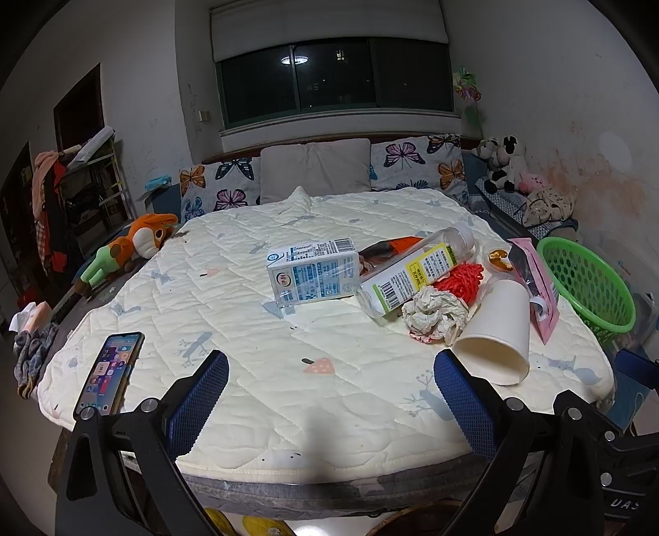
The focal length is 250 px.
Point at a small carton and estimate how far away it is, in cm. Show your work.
Position in the image: (314, 270)
Edge pixels: (270, 279), (359, 264)
Size in pixels = √((359 − 270)² + (279 − 264)²) = 90 px
Real size ≈ 10.5 cm
Distance from the camera = focal length × real size / size in pixels = 250 × 10.5 / 90 = 29.2 cm
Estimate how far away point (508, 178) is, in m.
1.032
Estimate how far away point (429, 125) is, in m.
1.716
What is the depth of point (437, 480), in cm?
13.6
